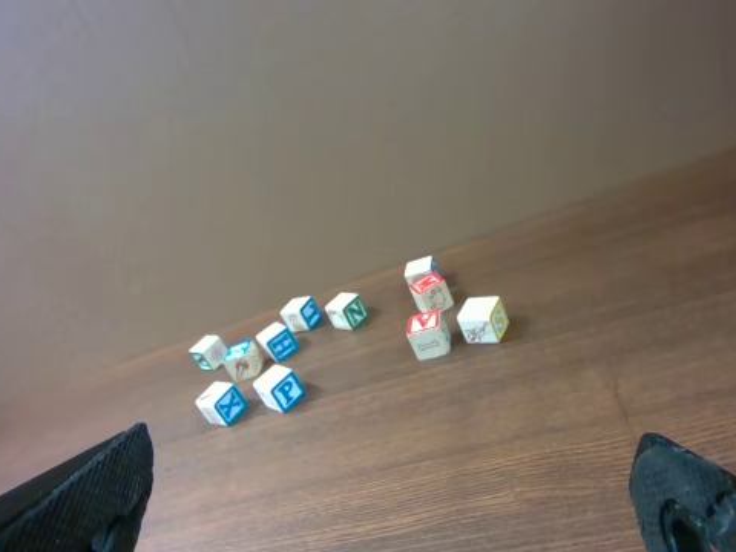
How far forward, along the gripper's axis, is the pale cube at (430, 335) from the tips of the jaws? approx. 297 millimetres
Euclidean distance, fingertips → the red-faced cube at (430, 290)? approx. 397 millimetres
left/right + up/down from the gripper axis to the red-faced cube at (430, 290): 34 millimetres to the right, 146 millimetres down
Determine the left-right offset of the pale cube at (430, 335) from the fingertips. 30 millimetres to the right
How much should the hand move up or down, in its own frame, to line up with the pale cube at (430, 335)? 154 millimetres down
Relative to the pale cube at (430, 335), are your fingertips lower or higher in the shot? lower
